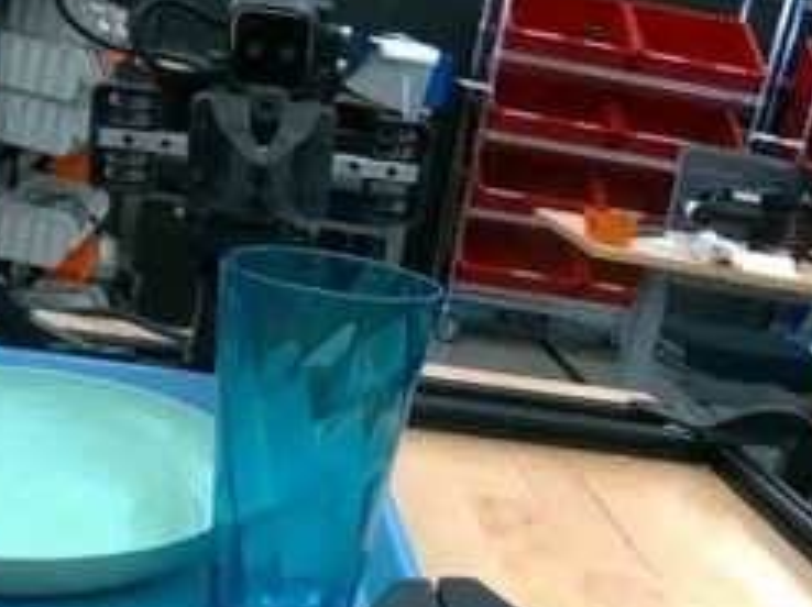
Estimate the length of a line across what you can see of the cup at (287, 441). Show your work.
Real size ≈ 6.9 cm
Endpoints: (218, 430), (390, 459)
Size in the image = √((390 - 218)² + (459 - 430)²) = 174 px
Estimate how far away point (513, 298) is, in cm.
425.6
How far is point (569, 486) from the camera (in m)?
0.680
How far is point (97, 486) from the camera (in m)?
0.557
